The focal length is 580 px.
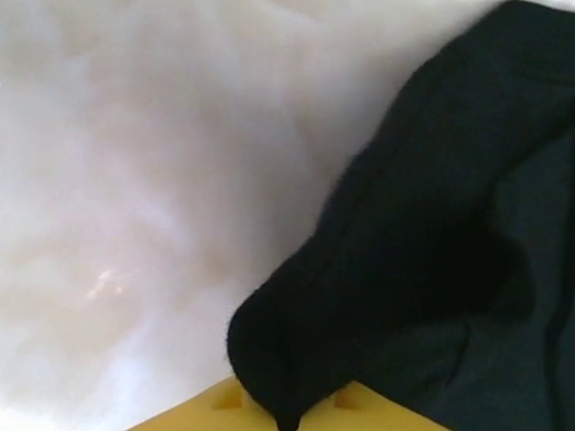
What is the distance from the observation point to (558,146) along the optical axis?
183 millimetres

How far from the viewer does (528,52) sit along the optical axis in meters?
0.173

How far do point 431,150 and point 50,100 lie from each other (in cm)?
10.2

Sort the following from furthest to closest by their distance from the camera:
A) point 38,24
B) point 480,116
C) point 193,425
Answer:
point 480,116
point 38,24
point 193,425

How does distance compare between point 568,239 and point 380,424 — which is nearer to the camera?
point 380,424

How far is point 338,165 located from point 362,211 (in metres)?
0.014

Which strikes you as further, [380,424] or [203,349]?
[203,349]

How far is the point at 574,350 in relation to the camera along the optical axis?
19.9cm

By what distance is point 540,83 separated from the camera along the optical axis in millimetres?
178

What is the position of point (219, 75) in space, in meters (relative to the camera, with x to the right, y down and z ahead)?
(-0.017, -0.035, 0.143)

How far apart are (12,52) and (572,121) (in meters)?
0.164

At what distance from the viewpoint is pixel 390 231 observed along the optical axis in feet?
0.538

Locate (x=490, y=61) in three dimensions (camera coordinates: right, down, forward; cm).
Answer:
(6.0, -4.5, 16.9)

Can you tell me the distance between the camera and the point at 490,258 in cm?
18.0

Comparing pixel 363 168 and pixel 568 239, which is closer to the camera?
pixel 363 168

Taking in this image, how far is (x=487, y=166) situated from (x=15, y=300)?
0.136 metres

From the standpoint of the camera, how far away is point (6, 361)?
0.141m

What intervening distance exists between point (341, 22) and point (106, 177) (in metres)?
0.072

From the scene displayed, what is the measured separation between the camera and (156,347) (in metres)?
0.153

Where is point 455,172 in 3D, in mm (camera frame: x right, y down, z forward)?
(50, -13, 171)

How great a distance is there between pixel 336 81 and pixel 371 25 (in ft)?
0.059

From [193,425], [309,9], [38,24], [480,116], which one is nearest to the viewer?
[193,425]

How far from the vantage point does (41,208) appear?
13.6cm
